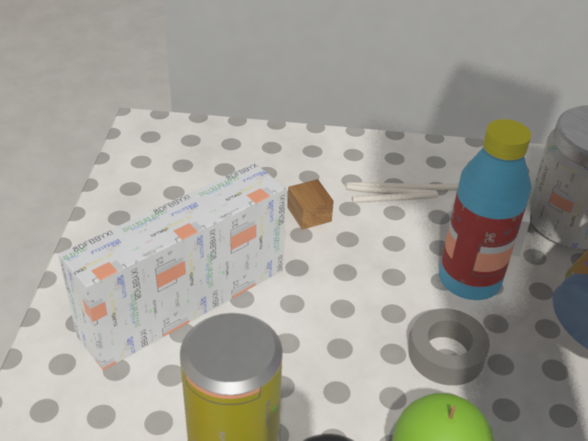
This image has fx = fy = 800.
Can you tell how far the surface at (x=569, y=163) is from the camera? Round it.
25 inches
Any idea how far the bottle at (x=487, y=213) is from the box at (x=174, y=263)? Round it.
9 inches
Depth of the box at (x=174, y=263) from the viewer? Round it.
22 inches
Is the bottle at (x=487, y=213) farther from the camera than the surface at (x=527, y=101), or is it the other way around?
the surface at (x=527, y=101)
